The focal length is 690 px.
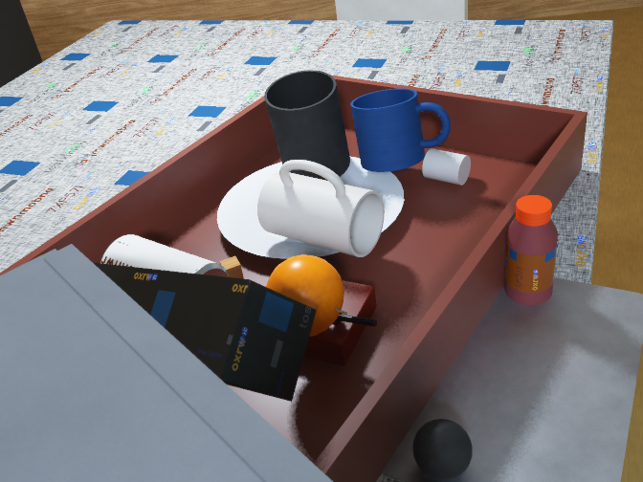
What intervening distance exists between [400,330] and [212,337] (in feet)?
0.741

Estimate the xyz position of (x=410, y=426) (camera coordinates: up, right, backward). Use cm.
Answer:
(-14.6, 7.0, -54.5)

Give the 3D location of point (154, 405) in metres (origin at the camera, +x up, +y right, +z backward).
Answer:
(-0.054, -0.055, -0.229)

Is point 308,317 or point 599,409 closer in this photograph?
point 308,317

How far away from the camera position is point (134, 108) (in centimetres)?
113.8

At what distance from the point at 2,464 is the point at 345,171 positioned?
2.210 ft

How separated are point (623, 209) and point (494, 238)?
1.515m

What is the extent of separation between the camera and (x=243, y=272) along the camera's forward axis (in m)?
0.737

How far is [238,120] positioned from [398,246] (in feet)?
0.932

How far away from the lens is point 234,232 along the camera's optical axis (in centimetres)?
77.4

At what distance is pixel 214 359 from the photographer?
1.491 ft

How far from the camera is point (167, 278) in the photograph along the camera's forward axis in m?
0.516

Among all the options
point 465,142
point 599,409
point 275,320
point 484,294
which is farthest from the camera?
point 465,142

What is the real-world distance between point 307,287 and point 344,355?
0.283 ft

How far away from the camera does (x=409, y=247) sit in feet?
2.414

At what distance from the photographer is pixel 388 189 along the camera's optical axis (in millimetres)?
808

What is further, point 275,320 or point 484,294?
point 484,294

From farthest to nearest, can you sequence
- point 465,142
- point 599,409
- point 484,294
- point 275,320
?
point 465,142 → point 484,294 → point 599,409 → point 275,320

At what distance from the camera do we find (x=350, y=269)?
0.718 metres

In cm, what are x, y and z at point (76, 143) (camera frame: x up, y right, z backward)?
(14.8, -37.3, -105.5)

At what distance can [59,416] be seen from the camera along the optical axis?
231 mm

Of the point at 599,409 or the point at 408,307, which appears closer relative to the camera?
the point at 599,409

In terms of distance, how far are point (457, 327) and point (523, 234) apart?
4.05 inches
